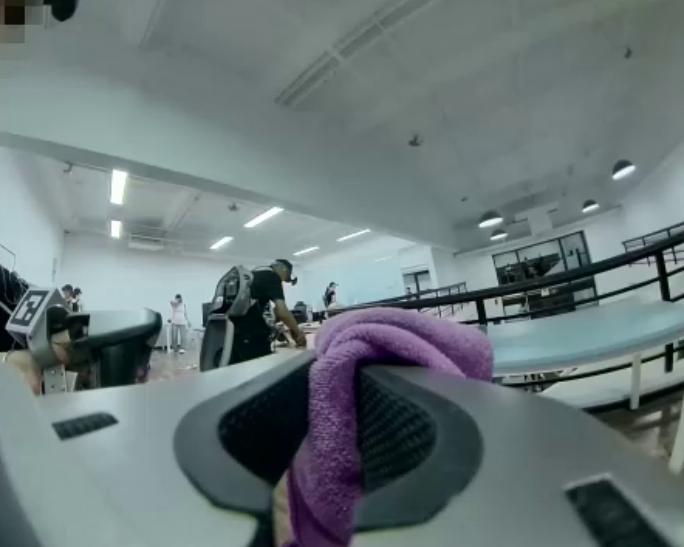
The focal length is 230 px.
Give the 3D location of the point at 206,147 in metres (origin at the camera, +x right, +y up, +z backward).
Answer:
(-1.129, 1.015, -1.579)

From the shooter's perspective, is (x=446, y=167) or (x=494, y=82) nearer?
(x=494, y=82)

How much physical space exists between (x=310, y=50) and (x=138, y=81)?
59.84 inches

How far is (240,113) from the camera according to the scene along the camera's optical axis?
5.848ft

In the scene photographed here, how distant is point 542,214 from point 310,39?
6.361 m

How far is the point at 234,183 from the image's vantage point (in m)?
1.764

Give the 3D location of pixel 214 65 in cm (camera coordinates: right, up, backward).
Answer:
(-123.0, 194.7, -151.4)

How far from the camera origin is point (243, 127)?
1811 mm

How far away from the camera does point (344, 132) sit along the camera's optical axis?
2.847m

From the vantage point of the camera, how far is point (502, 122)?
262.4 cm

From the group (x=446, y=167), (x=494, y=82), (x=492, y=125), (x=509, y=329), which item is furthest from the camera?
(x=446, y=167)

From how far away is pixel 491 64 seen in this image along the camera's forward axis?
5.745 ft

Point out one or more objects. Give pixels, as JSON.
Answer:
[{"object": "cloth", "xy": [395, 340]}]

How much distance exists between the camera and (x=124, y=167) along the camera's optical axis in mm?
1250

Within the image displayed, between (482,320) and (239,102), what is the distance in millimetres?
2838

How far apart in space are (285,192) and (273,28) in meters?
1.523

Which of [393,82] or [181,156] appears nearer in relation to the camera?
[181,156]

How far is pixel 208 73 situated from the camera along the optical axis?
150.9cm
